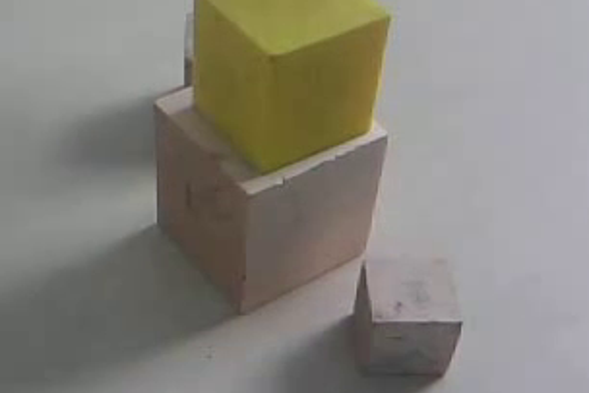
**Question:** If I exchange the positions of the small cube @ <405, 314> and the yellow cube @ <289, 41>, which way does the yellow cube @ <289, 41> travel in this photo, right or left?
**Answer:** right

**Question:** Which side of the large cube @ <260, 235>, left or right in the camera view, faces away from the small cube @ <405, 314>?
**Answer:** left

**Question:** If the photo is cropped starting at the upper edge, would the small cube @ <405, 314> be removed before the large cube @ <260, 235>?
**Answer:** no

